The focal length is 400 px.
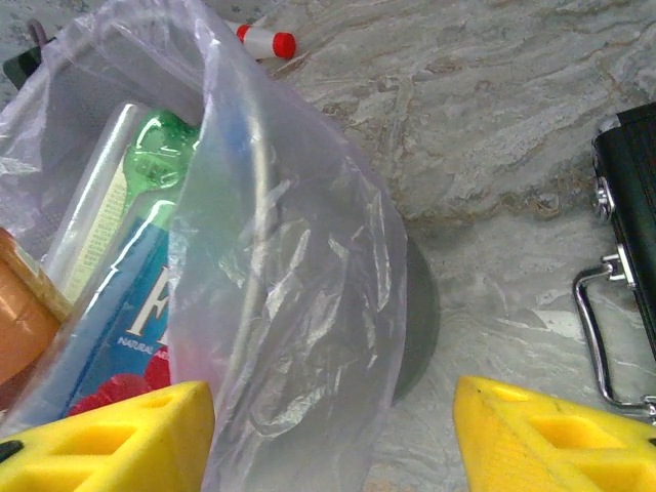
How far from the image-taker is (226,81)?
4.75 inches

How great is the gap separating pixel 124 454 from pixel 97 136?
0.25 m

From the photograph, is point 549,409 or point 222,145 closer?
point 549,409

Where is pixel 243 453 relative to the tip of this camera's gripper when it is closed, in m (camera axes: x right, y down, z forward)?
(-0.024, 0.020, 0.012)

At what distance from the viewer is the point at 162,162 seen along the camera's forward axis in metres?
0.20

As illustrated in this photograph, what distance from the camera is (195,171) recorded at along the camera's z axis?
11.0 centimetres

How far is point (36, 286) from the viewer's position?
0.15 metres

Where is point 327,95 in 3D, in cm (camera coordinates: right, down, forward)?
(-0.2, -18.6, 49.2)

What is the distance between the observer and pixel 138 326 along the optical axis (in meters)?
0.13

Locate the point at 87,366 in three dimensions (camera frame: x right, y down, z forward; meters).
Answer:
(-0.074, 0.037, 0.121)

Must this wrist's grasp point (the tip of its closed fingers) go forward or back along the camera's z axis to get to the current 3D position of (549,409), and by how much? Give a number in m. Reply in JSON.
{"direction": "back", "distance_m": 0.020}

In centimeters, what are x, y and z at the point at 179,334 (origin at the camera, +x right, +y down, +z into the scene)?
(-3.9, 2.3, 10.3)

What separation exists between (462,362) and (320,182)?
10.84 inches

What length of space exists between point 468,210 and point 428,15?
235mm

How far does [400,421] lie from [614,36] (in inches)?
15.19

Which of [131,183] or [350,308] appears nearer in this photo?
[350,308]

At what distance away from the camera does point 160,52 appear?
192 millimetres

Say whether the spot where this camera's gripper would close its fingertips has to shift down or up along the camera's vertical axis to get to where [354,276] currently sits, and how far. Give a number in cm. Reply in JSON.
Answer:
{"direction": "up", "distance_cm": 2.6}

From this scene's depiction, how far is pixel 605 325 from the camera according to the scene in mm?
299

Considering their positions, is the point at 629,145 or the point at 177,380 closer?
the point at 177,380

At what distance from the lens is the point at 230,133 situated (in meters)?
0.12

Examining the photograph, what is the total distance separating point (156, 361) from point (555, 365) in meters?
0.30

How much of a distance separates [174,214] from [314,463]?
7.7 cm

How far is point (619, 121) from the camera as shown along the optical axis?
267mm

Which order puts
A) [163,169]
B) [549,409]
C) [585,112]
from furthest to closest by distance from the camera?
[585,112] > [163,169] > [549,409]

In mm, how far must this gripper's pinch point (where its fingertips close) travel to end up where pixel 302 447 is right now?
25

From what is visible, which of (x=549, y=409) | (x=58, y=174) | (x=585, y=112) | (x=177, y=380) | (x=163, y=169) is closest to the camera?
(x=549, y=409)
